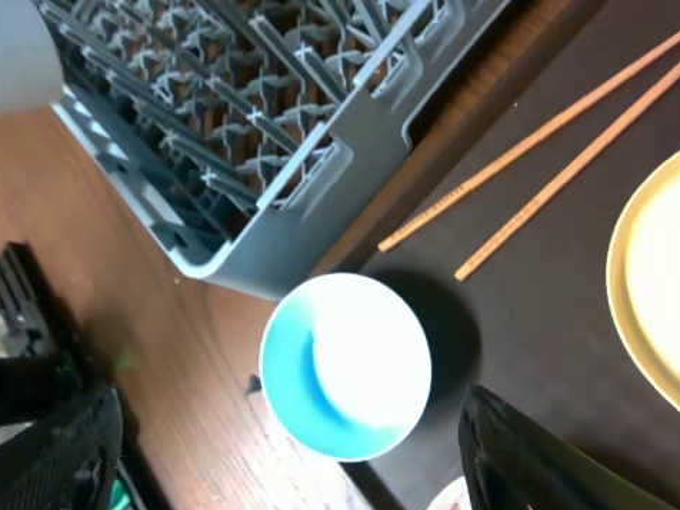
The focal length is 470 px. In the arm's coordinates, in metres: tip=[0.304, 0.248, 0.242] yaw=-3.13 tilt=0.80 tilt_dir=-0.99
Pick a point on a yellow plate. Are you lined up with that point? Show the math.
Yellow plate: at (677, 247)
Where the gripper would land, going straight down: (465, 380)
Error right in the image ≈ 0.121 m
Error up in the image ≈ 0.077 m
Image right, in the arm's axes = (cos(yaw), sin(yaw)) = (cos(-3.13), sin(-3.13)) = (-1.000, -0.012)
Image up, in the arm's axes = (-sin(yaw), cos(yaw)) = (0.012, -1.000)
Move = error right × image right + error up × image up = 0.121 × (-1.000, -0.012) + 0.077 × (0.012, -1.000) = (-0.120, -0.078) m
New position = tip + move = (0.304, 0.248) + (-0.120, -0.078) = (0.184, 0.170) m
Distance to move = √((-0.120)² + (-0.078)²) = 0.143 m
Lined up (within 0.02 m)? 0.143 ≥ 0.02, so no
